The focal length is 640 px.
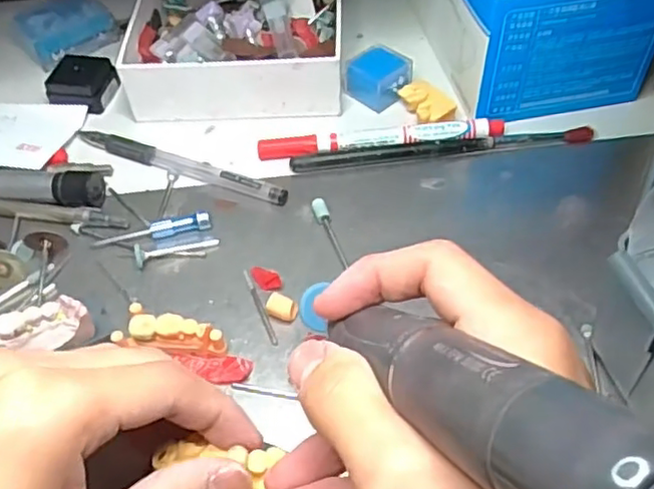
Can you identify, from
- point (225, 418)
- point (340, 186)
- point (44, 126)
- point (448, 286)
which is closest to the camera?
point (448, 286)

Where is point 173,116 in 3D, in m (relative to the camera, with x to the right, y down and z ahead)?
(-0.092, -0.076, 0.383)

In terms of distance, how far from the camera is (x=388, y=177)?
34.4 cm

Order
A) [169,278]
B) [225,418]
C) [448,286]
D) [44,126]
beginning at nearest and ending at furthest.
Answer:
[448,286], [225,418], [169,278], [44,126]

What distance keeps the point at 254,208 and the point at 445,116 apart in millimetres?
122

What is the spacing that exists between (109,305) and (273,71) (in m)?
0.16

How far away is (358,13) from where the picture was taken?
44.4 cm

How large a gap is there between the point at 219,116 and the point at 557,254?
0.21m

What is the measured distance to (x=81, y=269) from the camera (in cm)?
31.4

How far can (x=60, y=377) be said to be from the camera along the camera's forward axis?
169mm

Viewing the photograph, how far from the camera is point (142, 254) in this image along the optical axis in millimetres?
307

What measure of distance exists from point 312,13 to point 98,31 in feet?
0.47

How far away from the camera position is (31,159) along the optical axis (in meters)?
0.35

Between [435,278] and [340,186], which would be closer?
[435,278]

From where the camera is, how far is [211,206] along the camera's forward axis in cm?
33.8

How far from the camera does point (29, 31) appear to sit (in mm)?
418

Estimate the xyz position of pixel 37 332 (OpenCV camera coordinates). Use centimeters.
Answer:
(-11.9, 3.6, 26.3)

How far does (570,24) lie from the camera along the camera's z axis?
0.33 meters

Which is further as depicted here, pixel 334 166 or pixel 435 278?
pixel 334 166

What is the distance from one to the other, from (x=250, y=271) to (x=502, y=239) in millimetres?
124

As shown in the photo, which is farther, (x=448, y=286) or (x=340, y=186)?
(x=340, y=186)

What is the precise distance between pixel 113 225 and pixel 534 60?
0.773ft

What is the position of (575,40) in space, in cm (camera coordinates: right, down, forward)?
(12.9, -10.6, 33.3)
